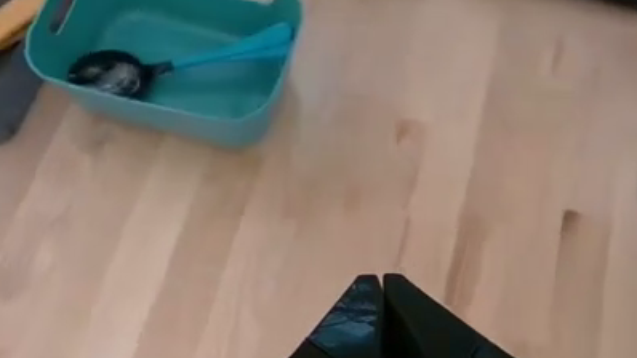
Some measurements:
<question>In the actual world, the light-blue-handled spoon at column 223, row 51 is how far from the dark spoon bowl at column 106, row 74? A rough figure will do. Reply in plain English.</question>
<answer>It's about 106 millimeters.</answer>
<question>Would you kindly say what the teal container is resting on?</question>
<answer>A light wooden surface</answer>
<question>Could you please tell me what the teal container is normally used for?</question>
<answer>Holding or storing things</answer>
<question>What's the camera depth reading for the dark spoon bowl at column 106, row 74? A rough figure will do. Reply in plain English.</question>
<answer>Somewhere near 472 millimeters.</answer>
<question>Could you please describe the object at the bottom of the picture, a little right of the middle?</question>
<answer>It is the black, pointed tip of a gripper.</answer>
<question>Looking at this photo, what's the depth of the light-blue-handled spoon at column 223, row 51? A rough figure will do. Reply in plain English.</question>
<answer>Roughly 480 millimeters.</answer>
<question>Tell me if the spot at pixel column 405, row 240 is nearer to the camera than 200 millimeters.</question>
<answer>no</answer>
